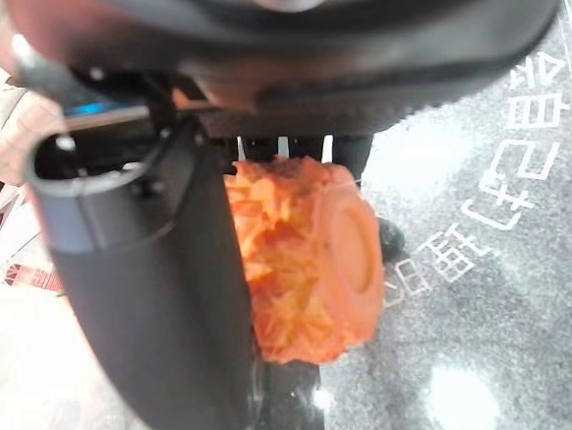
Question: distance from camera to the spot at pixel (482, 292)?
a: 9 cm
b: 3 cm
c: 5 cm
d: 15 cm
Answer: d

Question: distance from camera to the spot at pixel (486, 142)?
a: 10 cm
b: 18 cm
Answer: b

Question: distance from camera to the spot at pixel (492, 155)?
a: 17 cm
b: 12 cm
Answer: a

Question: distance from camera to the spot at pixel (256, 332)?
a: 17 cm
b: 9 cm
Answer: b

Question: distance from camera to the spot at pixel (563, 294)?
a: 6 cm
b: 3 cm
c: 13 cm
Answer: c

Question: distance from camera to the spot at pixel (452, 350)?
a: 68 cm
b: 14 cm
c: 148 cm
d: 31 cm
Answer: b

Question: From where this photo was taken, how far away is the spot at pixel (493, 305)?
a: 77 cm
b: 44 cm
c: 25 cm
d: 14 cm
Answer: d

